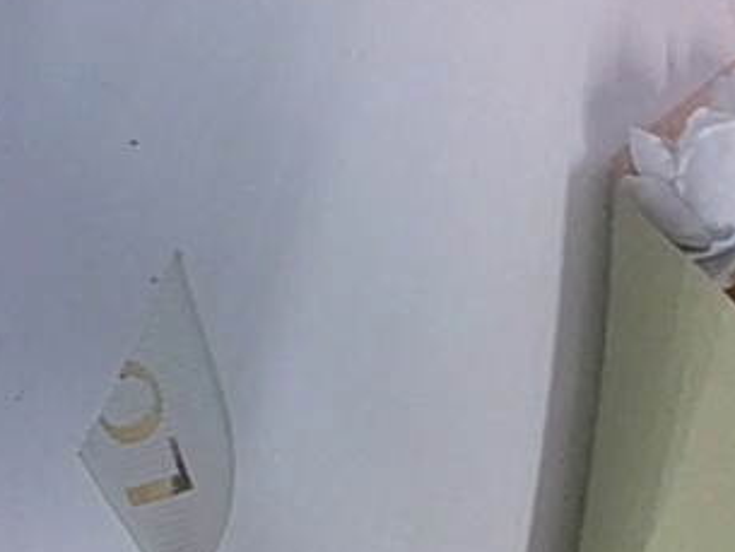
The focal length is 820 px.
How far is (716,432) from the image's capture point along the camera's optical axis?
0.19m

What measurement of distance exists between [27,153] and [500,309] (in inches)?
5.19

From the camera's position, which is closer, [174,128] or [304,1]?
[174,128]

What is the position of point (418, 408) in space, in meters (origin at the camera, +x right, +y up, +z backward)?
(0.014, -0.034, -0.212)

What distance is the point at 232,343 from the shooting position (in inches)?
7.67

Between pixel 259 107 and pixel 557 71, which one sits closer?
pixel 259 107

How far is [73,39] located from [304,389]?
10.5 cm

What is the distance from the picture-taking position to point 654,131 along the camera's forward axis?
0.26m

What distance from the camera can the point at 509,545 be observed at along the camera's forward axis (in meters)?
0.22

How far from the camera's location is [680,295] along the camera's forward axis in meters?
0.20

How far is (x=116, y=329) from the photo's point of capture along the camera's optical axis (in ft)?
0.60

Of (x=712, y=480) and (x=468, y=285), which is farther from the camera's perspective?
(x=468, y=285)

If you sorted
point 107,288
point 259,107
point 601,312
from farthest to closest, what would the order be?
point 601,312 > point 259,107 > point 107,288

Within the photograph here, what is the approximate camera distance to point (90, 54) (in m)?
0.19

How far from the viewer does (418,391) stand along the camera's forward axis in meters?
0.21

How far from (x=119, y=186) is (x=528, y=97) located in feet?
0.42

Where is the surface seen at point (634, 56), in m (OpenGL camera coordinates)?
(0.095, 0.073, -0.269)

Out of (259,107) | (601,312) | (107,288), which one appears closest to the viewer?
(107,288)

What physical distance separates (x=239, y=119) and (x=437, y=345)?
7.9cm

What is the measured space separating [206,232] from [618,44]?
0.524ft

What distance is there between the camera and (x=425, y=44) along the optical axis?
23.3 centimetres

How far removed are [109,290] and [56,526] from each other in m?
0.06

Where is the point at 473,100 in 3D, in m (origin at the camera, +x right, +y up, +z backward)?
(0.032, 0.051, -0.237)
